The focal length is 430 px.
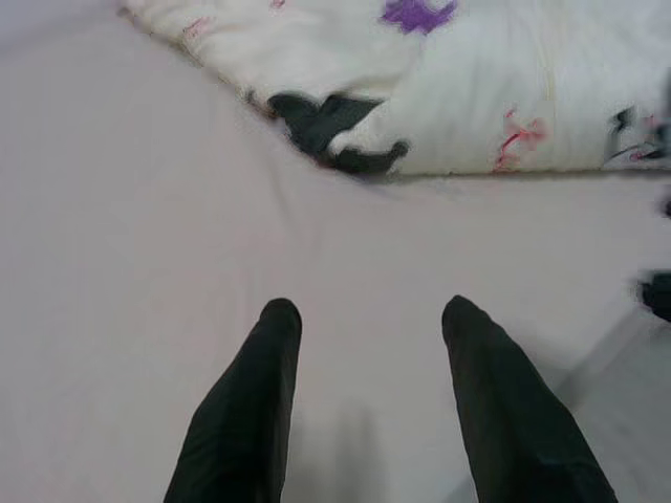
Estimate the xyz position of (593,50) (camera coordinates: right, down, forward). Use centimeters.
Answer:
(23.9, -18.9, 39.8)

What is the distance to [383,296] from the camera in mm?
378

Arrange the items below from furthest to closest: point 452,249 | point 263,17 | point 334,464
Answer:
point 263,17
point 452,249
point 334,464

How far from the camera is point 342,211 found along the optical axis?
43.2 centimetres

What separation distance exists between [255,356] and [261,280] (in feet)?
1.060

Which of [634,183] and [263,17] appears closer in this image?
[634,183]

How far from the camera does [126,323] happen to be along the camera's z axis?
377 millimetres

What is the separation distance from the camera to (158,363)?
0.354m

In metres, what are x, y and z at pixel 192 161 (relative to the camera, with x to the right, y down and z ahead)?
(-0.168, -0.102, 0.487)

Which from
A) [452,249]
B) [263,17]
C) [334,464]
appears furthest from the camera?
[263,17]

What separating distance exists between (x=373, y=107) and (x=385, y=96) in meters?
0.023

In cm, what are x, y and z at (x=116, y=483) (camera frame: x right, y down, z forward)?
(-16.0, 16.7, 30.5)

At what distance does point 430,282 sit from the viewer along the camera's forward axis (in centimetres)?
38.2

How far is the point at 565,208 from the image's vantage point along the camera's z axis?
420 millimetres

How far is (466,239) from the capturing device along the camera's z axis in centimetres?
40.5

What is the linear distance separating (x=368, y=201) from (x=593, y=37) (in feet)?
0.873

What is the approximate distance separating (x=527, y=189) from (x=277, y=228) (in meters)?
0.257

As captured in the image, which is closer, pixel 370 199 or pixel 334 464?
pixel 334 464

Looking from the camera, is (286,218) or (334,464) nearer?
(334,464)

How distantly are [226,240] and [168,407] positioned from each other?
0.528ft

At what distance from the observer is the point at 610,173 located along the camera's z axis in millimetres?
442

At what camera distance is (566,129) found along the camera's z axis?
1.297 ft

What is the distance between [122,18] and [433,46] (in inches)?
23.01
